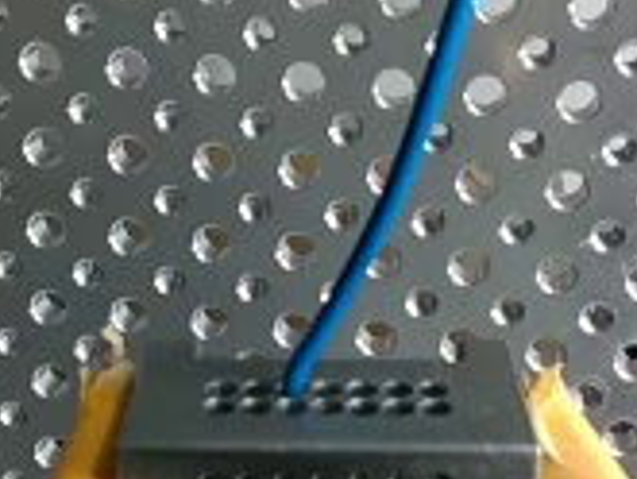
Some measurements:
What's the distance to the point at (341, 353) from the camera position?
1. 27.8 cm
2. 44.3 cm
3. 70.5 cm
1.
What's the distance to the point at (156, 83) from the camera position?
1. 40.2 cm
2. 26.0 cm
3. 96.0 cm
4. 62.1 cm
2.
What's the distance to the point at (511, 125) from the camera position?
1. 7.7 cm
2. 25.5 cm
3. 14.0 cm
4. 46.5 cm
2.
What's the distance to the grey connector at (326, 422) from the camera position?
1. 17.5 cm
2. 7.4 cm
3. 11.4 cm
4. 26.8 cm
3.
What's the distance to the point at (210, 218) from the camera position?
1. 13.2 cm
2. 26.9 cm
2.
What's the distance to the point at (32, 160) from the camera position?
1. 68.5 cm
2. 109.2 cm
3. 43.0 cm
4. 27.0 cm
4.
